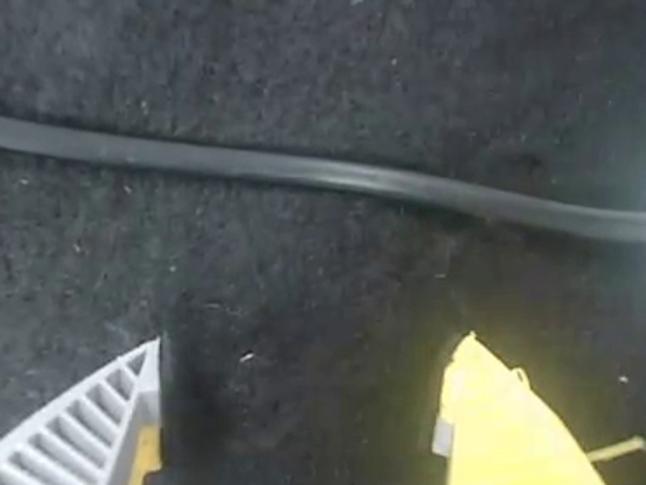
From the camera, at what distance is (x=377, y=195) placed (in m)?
0.129

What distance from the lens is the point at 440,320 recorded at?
0.133m

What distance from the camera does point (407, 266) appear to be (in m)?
0.131

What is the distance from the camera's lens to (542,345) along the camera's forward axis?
0.135 metres

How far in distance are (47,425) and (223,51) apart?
0.062 m

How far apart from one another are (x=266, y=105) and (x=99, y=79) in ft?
0.087

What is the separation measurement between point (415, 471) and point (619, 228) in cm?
5.1

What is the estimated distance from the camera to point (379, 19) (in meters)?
0.128

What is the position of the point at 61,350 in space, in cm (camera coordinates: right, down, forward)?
(-4.2, 1.7, 12.3)

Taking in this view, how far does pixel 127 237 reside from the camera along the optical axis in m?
0.124

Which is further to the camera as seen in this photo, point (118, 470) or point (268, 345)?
point (268, 345)

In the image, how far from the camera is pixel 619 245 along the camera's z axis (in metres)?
0.136

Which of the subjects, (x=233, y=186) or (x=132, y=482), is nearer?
(x=132, y=482)

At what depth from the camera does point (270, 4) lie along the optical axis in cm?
12.5

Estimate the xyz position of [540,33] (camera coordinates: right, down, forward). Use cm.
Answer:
(3.5, -3.4, 13.2)

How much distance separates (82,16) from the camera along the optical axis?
12.0cm

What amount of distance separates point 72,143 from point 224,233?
28mm

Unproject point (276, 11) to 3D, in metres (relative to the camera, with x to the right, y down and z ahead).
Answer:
(-0.007, -0.036, 0.125)

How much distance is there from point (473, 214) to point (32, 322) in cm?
7.3

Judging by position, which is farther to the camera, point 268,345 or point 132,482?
point 268,345
